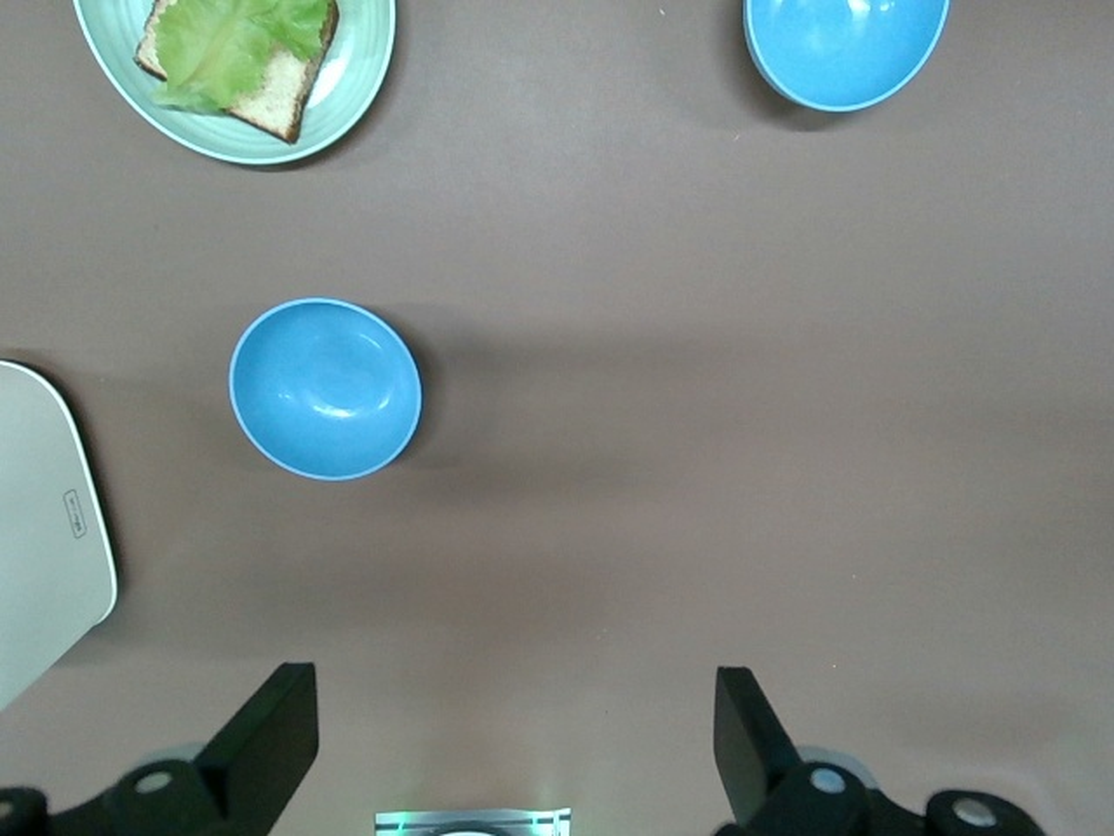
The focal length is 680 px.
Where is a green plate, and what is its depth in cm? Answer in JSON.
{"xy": [354, 70], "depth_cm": 46.4}
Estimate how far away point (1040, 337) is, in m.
0.565
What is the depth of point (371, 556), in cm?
58.7
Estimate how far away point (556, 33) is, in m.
0.471
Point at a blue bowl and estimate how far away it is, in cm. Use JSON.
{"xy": [322, 375], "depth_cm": 52.3}
